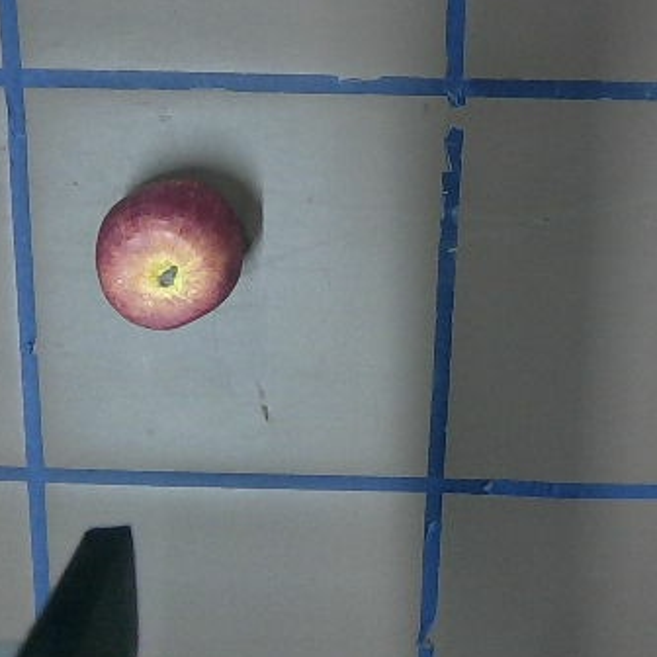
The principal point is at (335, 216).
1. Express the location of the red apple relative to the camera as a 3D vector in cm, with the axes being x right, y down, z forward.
(-8.3, 3.1, 45.3)
